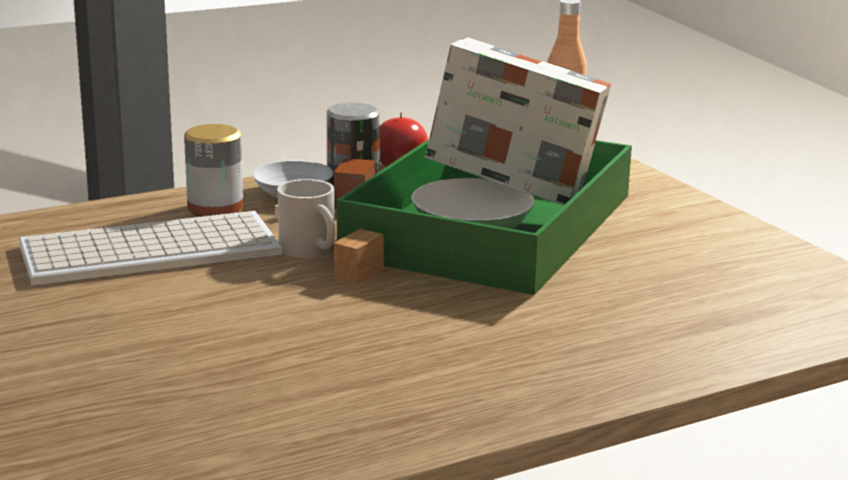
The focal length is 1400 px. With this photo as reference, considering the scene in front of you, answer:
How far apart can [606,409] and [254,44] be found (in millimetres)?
4662

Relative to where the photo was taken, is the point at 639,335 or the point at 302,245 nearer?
the point at 639,335

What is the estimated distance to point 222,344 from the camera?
1495 mm

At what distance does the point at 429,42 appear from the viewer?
5.934m

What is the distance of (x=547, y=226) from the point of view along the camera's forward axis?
1631 millimetres

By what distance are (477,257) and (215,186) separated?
1.279 ft

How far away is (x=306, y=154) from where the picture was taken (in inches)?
177.15

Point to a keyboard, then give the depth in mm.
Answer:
(146, 247), 1709 mm

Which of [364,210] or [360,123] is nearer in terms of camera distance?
[364,210]

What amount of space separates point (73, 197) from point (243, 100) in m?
1.111

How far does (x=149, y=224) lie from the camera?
1781 mm

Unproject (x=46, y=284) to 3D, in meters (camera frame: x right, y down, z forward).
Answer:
(-0.441, 0.052, 1.633)

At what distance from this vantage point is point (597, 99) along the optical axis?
68.54 inches

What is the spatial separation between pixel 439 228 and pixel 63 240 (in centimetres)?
46.6

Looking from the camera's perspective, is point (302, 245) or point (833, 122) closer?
point (302, 245)

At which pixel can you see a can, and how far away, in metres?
(213,170), 1.815 metres

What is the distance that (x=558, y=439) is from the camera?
4.355 feet

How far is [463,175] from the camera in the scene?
79.32 inches

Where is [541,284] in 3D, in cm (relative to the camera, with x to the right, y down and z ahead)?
(13.9, 5.2, 164.8)
